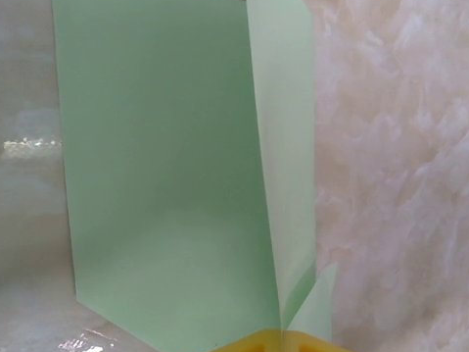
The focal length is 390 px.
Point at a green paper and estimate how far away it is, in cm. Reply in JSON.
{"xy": [171, 236], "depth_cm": 13.1}
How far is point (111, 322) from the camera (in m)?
0.123
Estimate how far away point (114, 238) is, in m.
0.119
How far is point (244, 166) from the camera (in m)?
0.145
